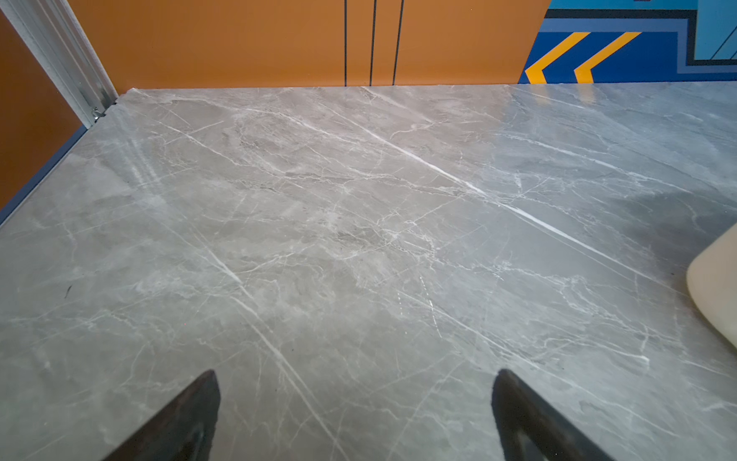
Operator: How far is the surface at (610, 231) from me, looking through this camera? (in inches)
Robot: That's 9.3 in.
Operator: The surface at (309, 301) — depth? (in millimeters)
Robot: 182 mm.
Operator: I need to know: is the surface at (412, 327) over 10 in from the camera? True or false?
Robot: False.
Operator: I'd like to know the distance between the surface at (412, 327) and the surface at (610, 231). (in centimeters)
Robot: approx 19.0 cm
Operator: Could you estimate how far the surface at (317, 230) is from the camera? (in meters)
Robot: Maybe 0.220 m.
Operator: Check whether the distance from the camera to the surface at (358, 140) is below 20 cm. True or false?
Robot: False.
